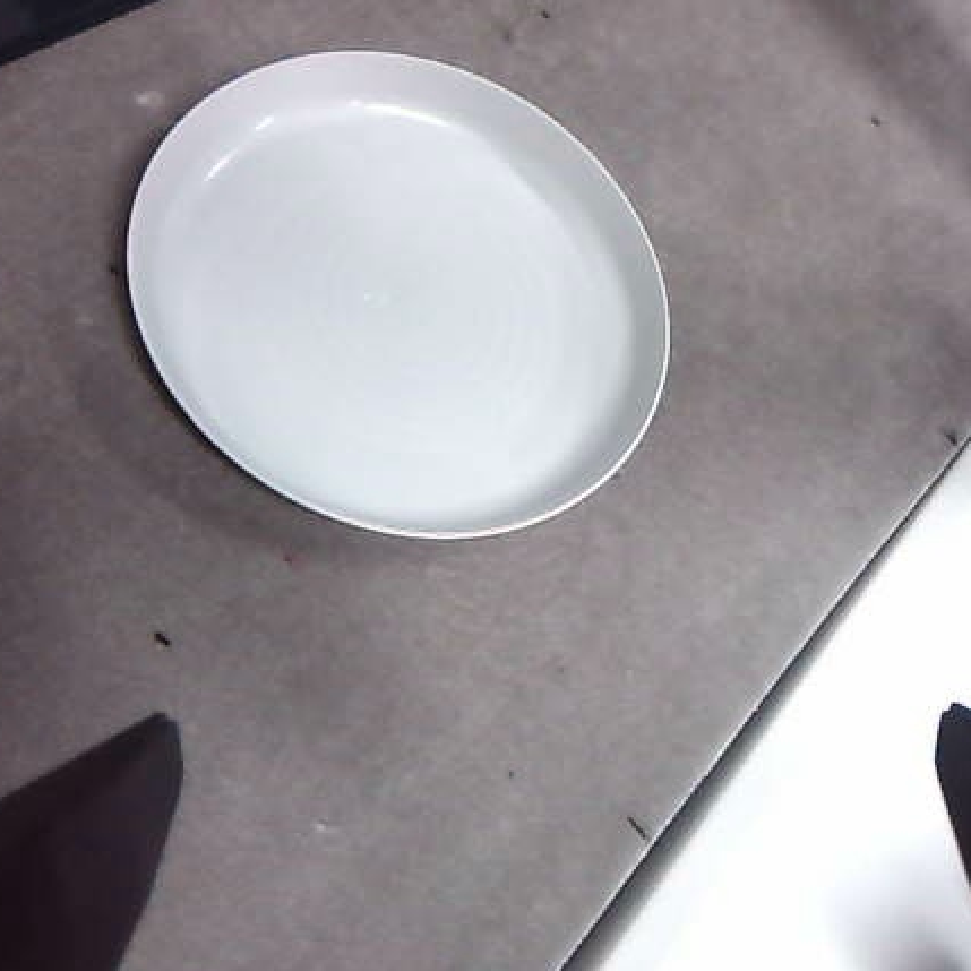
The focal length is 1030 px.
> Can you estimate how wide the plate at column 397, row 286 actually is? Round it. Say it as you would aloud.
Nineteen centimetres.
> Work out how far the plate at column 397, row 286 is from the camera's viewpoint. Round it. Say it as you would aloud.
Thirty-seven centimetres.
